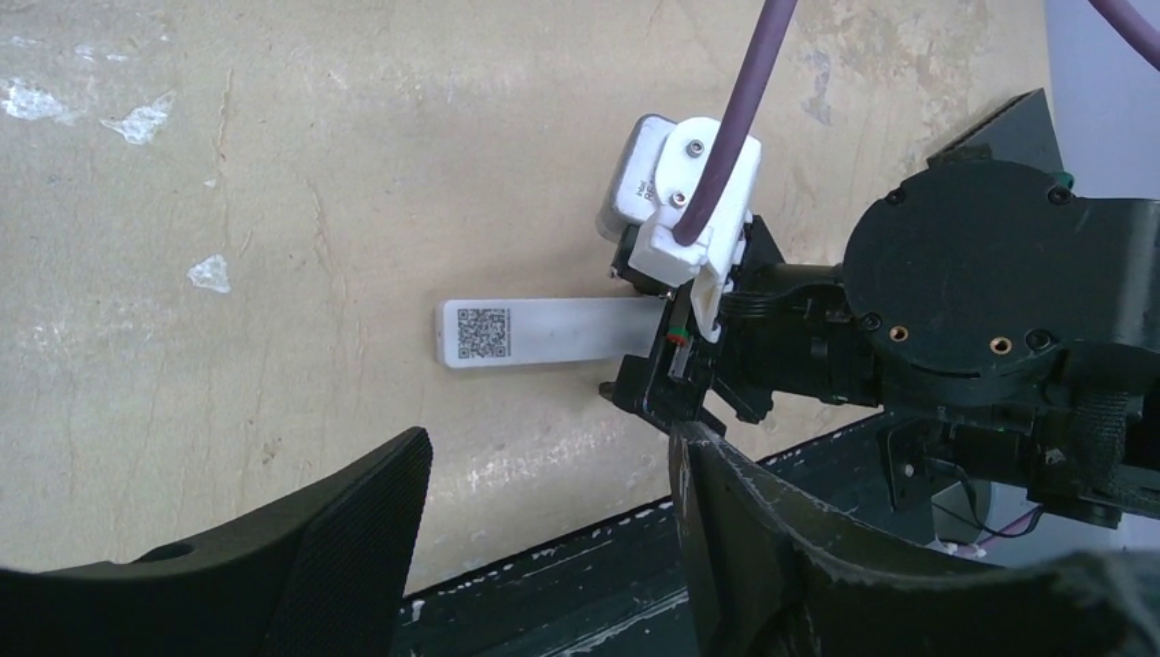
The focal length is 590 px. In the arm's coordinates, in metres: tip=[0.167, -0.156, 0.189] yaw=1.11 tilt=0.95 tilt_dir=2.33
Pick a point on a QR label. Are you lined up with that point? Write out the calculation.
QR label: pixel (484, 322)
Where the gripper would land, going straight down: (419, 388)
Offset right in the image ≈ 0.029 m
Offset up in the image ≈ 0.034 m
Image right, in the arm's axes = (cos(yaw), sin(yaw)) = (cos(1.11), sin(1.11)) = (0.445, 0.896)
Image up, in the arm's axes = (-sin(yaw), cos(yaw)) = (-0.896, 0.445)
Move = offset right * image right + offset up * image up = 0.029 * (0.445, 0.896) + 0.034 * (-0.896, 0.445) = (-0.018, 0.041) m
New position = tip + move = (0.167, -0.156) + (-0.018, 0.041) = (0.149, -0.115) m
Length of the move = sqrt((-0.018)^2 + 0.041^2) = 0.045 m
Lined up (within 0.02 m)? 0.045 >= 0.02, so no
